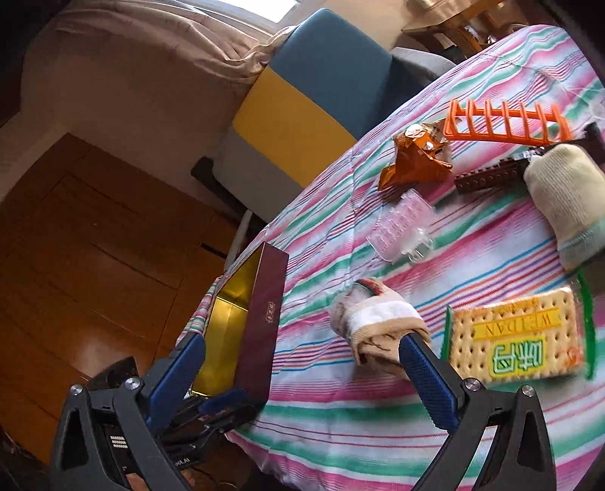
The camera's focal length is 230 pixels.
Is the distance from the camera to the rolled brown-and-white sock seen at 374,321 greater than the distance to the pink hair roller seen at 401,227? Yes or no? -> No.
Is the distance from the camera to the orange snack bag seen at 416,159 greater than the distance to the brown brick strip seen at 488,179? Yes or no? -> Yes.
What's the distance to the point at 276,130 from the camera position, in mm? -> 923 mm.
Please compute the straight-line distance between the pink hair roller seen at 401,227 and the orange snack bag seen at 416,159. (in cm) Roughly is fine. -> 7 cm.
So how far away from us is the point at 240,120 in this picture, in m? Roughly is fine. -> 0.95 m.
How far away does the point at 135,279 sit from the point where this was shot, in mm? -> 1213 mm.
